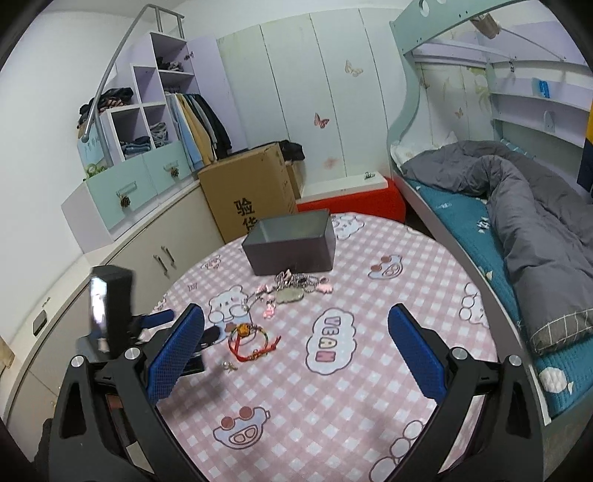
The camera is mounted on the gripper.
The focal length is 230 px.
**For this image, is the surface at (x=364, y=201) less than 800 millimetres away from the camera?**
Nope.

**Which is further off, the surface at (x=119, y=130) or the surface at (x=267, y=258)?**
The surface at (x=119, y=130).

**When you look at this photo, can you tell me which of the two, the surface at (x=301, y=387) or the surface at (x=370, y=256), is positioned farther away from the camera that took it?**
The surface at (x=370, y=256).

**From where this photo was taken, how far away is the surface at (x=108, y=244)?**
Approx. 745 millimetres.

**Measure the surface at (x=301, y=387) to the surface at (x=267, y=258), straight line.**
Approx. 220 millimetres.

